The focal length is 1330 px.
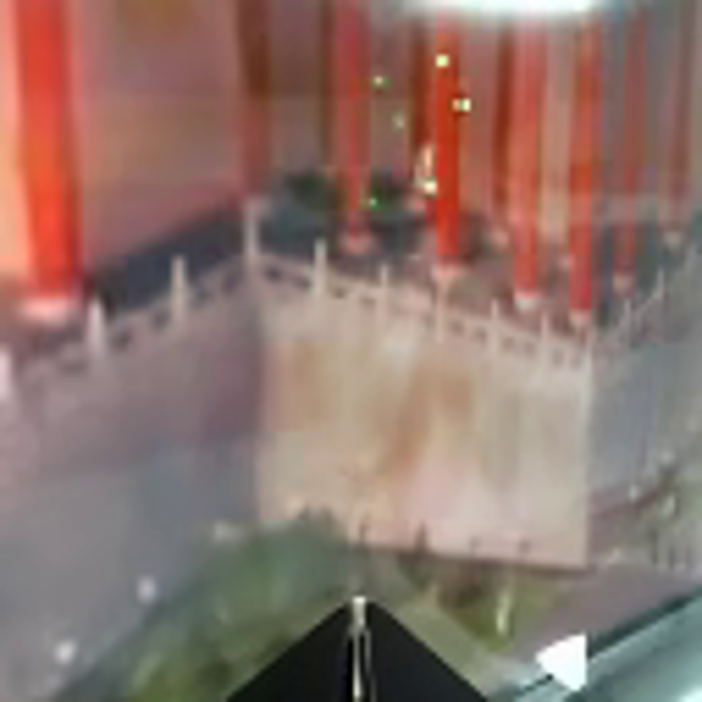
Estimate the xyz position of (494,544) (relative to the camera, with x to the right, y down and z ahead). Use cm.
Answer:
(4.8, 6.5, 44.1)

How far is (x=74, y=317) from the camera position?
0.992 feet

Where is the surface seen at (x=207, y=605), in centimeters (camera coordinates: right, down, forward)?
(-3.8, 6.7, 34.6)

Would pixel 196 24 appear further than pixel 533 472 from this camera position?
No

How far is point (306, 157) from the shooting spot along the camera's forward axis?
34.9cm

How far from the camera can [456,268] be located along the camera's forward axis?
401mm

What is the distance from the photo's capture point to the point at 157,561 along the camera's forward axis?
0.330 meters

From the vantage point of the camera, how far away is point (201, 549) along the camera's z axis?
1.119 ft

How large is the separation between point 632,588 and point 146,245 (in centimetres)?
28.2

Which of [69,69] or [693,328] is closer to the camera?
[69,69]

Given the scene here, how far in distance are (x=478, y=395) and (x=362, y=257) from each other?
0.074 metres

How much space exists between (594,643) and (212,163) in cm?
26.9

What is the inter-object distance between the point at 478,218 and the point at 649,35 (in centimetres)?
10.6

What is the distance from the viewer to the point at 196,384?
1.089 ft

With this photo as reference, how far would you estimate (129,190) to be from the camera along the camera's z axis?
0.309m

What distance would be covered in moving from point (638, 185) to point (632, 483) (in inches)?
4.45

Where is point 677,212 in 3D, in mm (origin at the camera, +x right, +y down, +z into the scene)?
(119, -50, 491)

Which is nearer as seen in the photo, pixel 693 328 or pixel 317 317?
pixel 317 317

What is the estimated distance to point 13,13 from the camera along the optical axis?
0.280 m

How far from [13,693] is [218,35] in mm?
162

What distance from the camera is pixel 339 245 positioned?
36.3 cm
